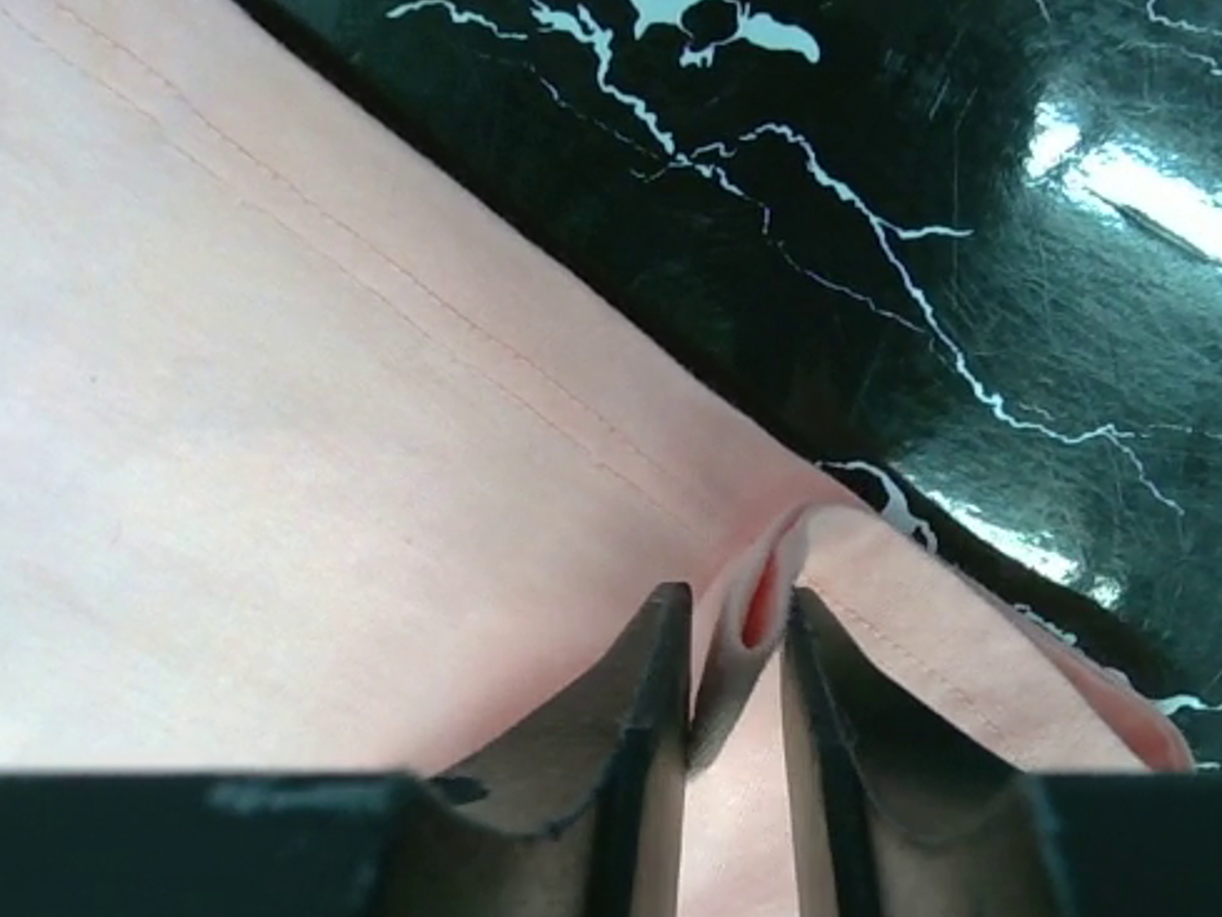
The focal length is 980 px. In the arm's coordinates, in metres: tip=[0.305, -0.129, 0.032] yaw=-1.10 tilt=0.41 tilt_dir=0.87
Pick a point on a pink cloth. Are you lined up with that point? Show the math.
Pink cloth: at (311, 473)
Where the gripper would land: (747, 564)
Offset right in the picture ≈ -0.080 m
Offset up in the picture ≈ 0.007 m
Picture right, in the arm's axes = (cos(yaw), sin(yaw)) = (cos(-1.10), sin(-1.10)) = (0.454, -0.891)
Picture up, in the arm's axes = (-sin(yaw), cos(yaw)) = (0.891, 0.454)
Move = offset right × picture right + offset up × picture up = -0.080 × (0.454, -0.891) + 0.007 × (0.891, 0.454) = (-0.030, 0.074) m
Target = tip + move = (0.305, -0.129) + (-0.030, 0.074) = (0.275, -0.055) m
Length of the move = √((-0.030)² + 0.074²) = 0.080 m
Lined up (within 0.02 m)? 0.080 ≥ 0.02, so no
